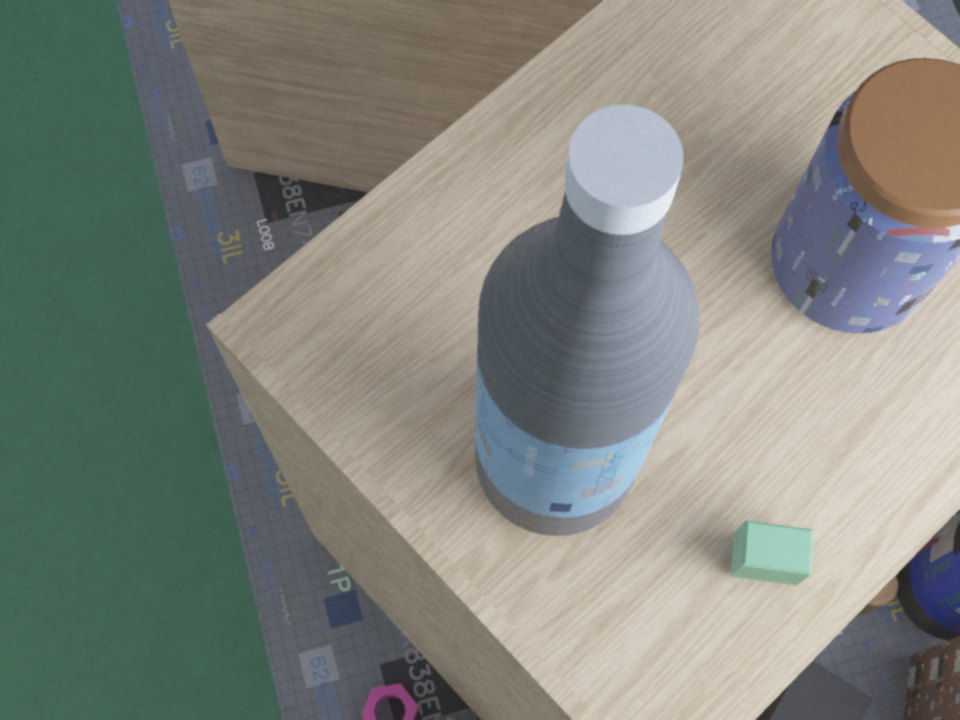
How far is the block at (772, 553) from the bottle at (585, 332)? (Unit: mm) ~220 millimeters
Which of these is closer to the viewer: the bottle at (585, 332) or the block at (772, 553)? The bottle
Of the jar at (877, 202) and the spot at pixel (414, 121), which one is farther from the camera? The spot at pixel (414, 121)
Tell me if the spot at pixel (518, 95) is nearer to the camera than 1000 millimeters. Yes
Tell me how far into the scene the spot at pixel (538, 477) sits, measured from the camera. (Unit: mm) ~534 millimeters
